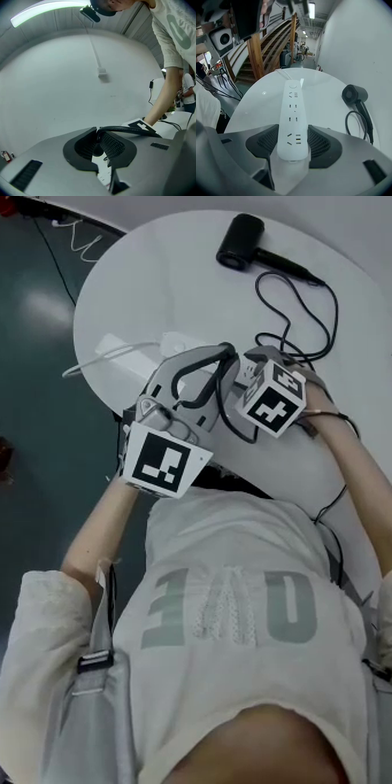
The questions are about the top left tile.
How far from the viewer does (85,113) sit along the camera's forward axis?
19.23 inches

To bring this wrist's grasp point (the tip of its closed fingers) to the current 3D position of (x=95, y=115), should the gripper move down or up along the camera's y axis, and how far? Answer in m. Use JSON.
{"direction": "down", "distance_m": 0.103}

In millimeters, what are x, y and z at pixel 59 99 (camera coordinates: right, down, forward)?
(-337, 15, 456)

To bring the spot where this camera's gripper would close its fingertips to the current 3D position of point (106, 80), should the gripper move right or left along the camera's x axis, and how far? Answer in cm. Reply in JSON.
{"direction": "right", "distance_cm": 8.6}

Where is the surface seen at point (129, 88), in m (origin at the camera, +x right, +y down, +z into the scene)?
(0.376, -0.112, 0.633)

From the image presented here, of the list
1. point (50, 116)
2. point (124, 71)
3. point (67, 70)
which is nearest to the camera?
point (50, 116)

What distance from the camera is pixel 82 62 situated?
1.814ft

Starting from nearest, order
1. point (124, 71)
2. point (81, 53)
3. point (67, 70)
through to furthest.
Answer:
point (67, 70)
point (81, 53)
point (124, 71)

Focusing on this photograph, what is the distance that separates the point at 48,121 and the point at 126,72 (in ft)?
3.328

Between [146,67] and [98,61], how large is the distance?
95.0cm

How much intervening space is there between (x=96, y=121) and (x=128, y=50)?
124.2 cm

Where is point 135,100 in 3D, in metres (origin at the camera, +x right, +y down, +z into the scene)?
(0.453, 0.026, 0.630)

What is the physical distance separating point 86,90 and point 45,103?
0.397 m

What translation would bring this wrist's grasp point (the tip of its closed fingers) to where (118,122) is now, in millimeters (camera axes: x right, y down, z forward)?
(201, 198, 433)

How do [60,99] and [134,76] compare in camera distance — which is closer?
[60,99]

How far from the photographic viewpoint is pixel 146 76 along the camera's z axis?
30.10 inches

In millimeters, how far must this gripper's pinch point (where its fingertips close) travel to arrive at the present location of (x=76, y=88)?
464

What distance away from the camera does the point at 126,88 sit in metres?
0.625

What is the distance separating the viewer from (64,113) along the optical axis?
450 millimetres

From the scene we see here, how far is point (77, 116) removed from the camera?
47.1 centimetres

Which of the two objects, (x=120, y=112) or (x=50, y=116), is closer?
(x=50, y=116)

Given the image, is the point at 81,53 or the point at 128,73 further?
the point at 128,73

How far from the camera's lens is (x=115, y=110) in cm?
55.4

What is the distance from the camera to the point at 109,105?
1.787ft

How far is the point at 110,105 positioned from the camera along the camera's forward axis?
549mm

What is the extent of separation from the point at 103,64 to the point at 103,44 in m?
0.414

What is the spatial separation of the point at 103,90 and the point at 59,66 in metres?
0.522
